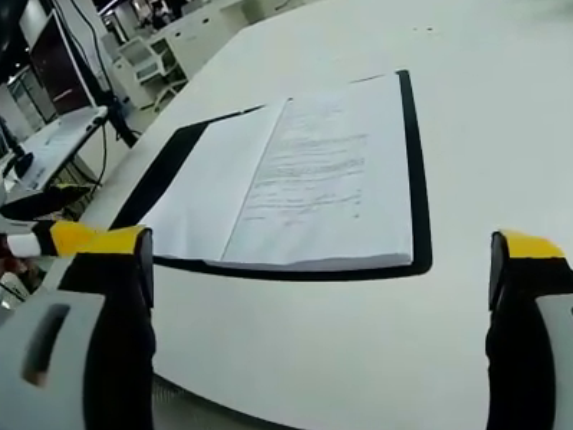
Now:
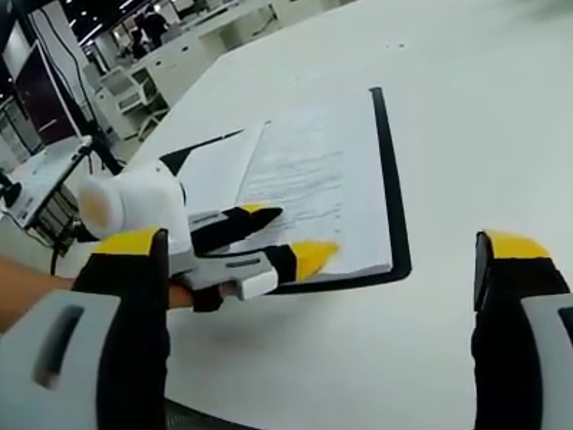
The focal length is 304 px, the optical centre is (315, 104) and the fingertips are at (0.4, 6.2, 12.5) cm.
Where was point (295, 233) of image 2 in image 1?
[313, 217]
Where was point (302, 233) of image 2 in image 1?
[321, 217]
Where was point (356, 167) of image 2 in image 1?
[380, 152]
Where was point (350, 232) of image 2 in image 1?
[370, 220]
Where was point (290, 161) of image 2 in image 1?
[312, 140]
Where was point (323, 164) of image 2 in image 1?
[346, 146]
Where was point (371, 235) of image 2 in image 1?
[392, 223]
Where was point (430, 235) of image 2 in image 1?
[452, 228]
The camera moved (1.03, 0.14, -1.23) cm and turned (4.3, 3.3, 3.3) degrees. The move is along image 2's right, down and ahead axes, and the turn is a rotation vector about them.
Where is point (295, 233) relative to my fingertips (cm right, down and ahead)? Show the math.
In image 1: (313, 217)
Lens distortion: too large to triangulate
Depth ≈ 27.9 cm
Right of the camera ≈ -2.0 cm
Down from the camera ≈ 12.7 cm
Offset = (right, down, depth) - fingertips = (-2.0, 12.7, 27.9) - (0.4, 6.2, 12.5) = (-2.4, 6.5, 15.4) cm
Would the fingertips close on that exact spot? no
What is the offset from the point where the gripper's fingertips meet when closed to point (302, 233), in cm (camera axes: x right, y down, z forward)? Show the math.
In image 1: (321, 217)
Lens distortion: too large to triangulate
Depth ≈ 27.7 cm
Right of the camera ≈ -1.3 cm
Down from the camera ≈ 12.6 cm
Offset = (right, down, depth) - fingertips = (-1.3, 12.6, 27.7) - (0.4, 6.2, 12.5) = (-1.7, 6.4, 15.2) cm
Would the fingertips close on that exact spot? no
